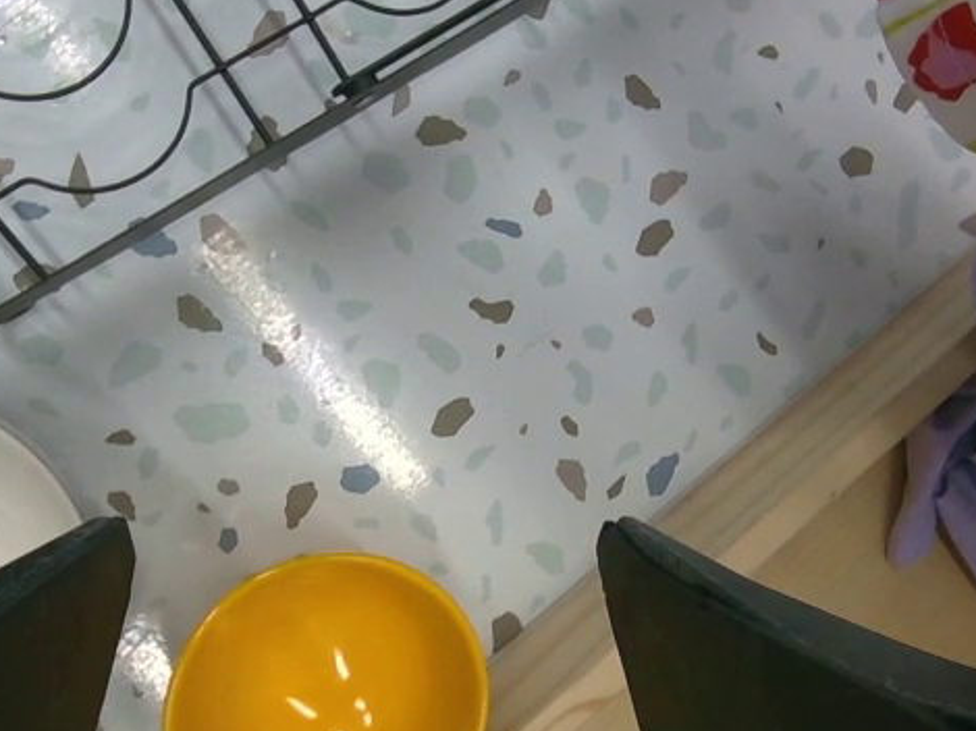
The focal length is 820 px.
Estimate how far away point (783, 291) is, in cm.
37.0
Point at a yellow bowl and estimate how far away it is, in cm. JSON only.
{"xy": [327, 711], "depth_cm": 30.8}
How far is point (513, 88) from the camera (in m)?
0.33
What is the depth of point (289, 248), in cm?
31.2
